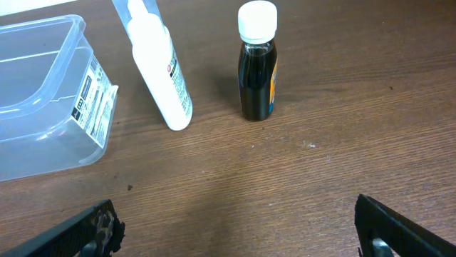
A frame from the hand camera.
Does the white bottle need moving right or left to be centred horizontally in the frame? right
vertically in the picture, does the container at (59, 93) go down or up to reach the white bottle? up
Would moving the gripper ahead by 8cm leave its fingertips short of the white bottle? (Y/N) Y
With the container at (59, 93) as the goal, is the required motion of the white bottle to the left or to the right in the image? left
